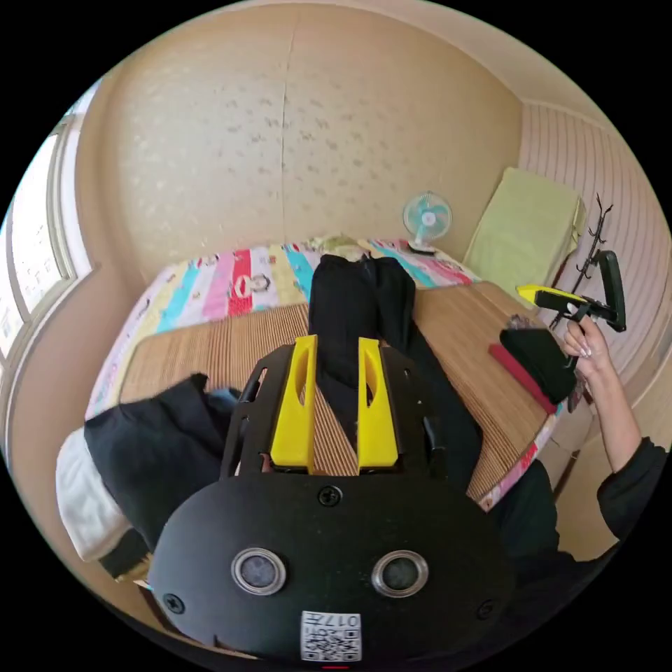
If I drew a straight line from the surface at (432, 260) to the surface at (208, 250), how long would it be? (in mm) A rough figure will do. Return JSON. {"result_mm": 1445}
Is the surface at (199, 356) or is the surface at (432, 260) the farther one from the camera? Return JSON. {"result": "surface at (432, 260)"}
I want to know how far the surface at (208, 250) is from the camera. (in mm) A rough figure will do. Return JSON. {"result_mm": 1025}
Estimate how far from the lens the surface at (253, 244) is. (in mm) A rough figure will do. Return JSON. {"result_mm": 1115}
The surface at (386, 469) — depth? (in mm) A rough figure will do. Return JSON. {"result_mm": 60}
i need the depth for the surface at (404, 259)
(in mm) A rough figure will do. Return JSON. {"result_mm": 1116}
